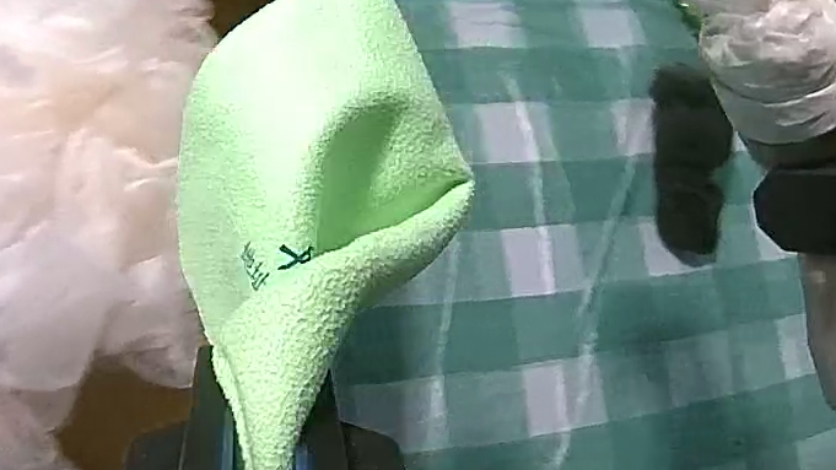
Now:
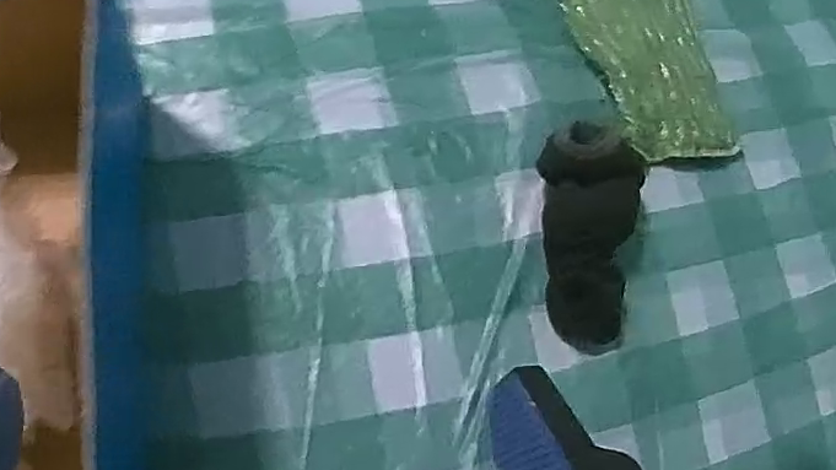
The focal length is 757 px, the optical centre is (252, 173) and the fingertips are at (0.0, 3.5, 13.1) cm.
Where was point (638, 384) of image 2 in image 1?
[728, 298]
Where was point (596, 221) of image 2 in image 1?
[702, 140]
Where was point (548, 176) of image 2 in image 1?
[660, 99]
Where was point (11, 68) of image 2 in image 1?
out of view
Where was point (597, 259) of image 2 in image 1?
[699, 177]
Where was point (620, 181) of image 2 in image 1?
[718, 112]
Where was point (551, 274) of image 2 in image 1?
[659, 187]
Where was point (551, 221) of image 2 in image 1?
[662, 139]
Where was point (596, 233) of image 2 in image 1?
[700, 152]
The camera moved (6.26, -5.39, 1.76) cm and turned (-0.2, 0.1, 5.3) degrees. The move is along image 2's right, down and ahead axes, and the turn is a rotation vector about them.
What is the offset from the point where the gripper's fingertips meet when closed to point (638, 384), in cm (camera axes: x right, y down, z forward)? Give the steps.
In image 1: (728, 298)
Lens distortion: too large to triangulate
Estimated depth ~ 28.2 cm
Right of the camera ~ 16.4 cm
Down from the camera ~ 8.9 cm
From the fingertips = (right, down, depth) - fingertips = (16.4, 8.9, 28.2) - (0.0, 3.5, 13.1) = (16.4, 5.4, 15.1) cm
If I closed now, would that point be between the fingertips? no
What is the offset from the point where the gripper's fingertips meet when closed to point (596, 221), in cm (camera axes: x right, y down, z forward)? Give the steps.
In image 1: (702, 140)
Lens distortion: too large to triangulate
Estimated depth ~ 27.6 cm
Right of the camera ~ 13.6 cm
Down from the camera ~ 1.9 cm
From the fingertips = (right, down, depth) - fingertips = (13.6, 1.9, 27.6) - (0.0, 3.5, 13.1) = (13.6, -1.6, 14.5) cm
If I closed now, would that point be between the fingertips? no
